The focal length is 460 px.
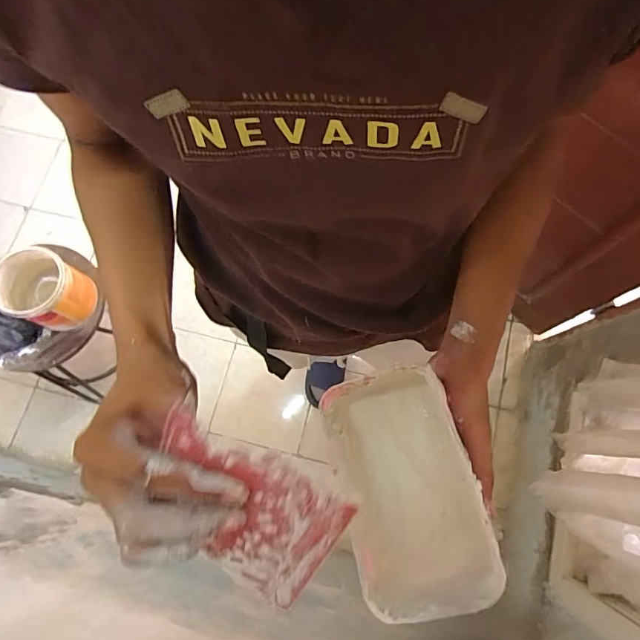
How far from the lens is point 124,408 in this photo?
28.7cm

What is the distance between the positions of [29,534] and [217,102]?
1039mm

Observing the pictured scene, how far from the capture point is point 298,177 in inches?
11.75

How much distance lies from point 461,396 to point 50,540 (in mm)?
937

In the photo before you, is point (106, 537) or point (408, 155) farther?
point (106, 537)

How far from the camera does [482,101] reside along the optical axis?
0.773 feet

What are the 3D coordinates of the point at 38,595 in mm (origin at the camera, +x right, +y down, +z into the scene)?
(-450, 440, 796)

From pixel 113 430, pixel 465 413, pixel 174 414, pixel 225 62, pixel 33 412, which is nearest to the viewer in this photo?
pixel 225 62

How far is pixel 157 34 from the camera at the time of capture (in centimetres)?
20.5

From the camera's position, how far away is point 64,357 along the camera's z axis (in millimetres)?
1160

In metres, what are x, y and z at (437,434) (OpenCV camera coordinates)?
(0.111, 0.106, 0.430)

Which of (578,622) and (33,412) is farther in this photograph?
(33,412)

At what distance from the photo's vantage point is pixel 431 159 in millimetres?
274

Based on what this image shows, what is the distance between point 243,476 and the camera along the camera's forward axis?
0.815 feet

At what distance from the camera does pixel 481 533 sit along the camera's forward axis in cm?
35.8

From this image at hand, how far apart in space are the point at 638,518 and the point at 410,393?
553mm

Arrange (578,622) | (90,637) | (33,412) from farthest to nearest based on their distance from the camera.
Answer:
1. (33,412)
2. (578,622)
3. (90,637)

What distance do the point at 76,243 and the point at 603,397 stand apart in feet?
5.66

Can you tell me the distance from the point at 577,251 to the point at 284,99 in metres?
0.99

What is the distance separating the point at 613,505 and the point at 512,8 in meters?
0.86

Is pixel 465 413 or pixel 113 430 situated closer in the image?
pixel 113 430

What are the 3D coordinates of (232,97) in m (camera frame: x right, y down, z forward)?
(-0.045, -0.117, 0.237)

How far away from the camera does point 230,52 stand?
21.0 centimetres
